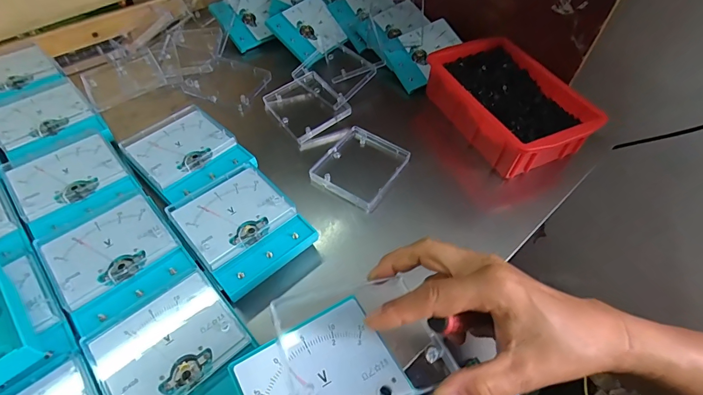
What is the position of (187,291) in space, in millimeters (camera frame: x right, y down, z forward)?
(-139, 80, 310)

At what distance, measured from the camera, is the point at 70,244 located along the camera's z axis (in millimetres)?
331

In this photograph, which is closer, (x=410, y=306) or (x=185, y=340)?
(x=410, y=306)

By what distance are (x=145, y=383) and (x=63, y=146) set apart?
289 mm

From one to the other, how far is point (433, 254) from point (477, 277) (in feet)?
0.13

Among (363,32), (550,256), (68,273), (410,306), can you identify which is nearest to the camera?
(410,306)

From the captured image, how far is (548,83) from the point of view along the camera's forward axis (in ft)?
1.56

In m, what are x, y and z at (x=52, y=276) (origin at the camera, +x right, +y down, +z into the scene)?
(-0.255, 0.067, 0.312)

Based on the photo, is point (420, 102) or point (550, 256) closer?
point (420, 102)

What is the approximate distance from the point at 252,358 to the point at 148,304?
0.405ft

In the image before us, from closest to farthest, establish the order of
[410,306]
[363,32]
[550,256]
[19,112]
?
1. [410,306]
2. [19,112]
3. [363,32]
4. [550,256]

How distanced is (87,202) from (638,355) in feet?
1.52

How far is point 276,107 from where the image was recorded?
50.9 centimetres

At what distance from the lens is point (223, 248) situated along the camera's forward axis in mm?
335

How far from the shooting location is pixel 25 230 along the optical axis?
13.42 inches

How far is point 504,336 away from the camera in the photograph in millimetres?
209

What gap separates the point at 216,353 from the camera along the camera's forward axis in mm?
282

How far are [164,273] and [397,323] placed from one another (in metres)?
0.22

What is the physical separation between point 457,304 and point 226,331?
0.598 ft

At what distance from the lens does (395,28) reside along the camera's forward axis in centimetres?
57.8

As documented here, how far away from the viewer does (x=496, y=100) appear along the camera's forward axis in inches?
18.78

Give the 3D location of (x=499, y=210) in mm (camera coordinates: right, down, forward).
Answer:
(185, 17, 459)

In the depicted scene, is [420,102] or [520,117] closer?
[520,117]
